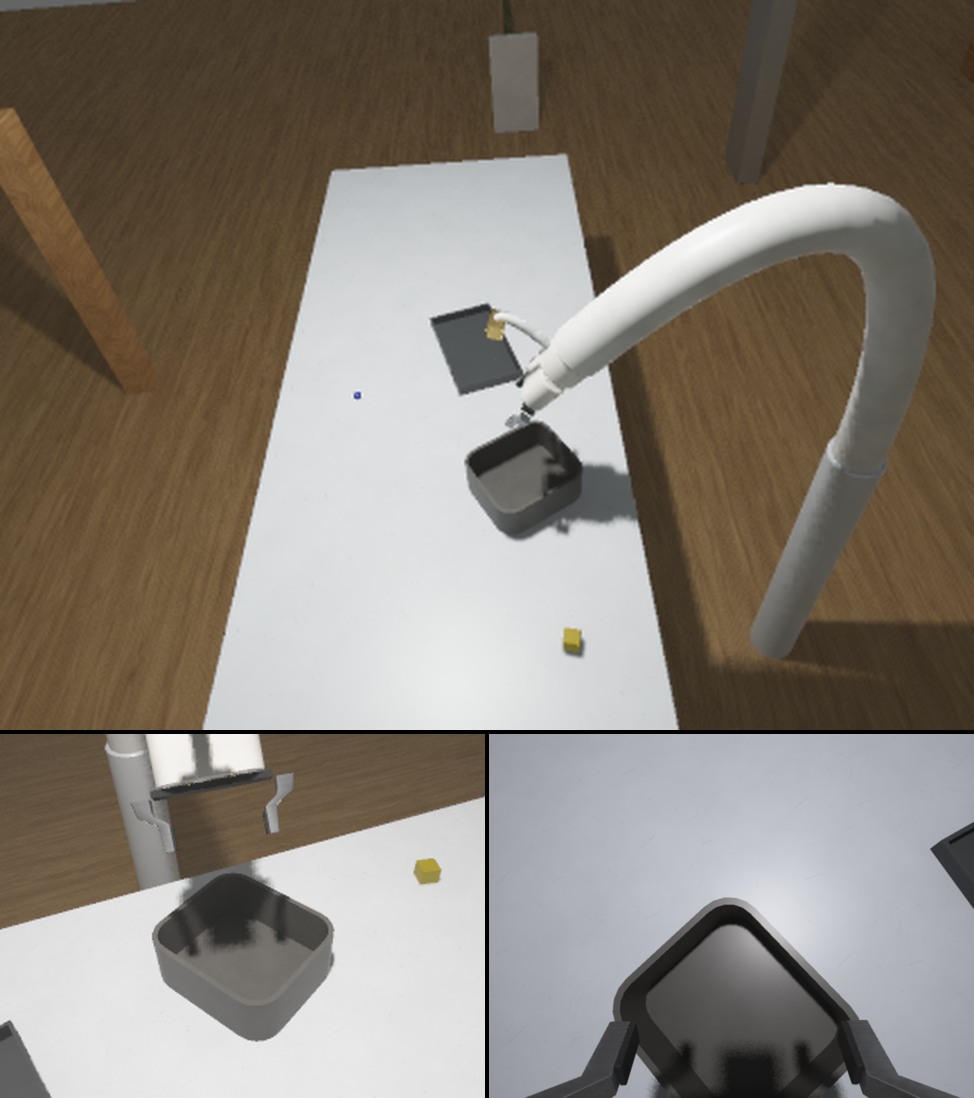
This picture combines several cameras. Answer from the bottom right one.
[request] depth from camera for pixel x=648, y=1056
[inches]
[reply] I'd estimate 10 inches.
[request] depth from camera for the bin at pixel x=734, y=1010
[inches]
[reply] I'd estimate 12 inches.
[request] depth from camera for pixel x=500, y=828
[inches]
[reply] I'd estimate 14 inches.
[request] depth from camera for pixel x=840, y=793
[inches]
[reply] I'd estimate 13 inches.
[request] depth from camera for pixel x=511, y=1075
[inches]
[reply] I'd estimate 13 inches.
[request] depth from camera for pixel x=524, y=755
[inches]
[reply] I'd estimate 15 inches.
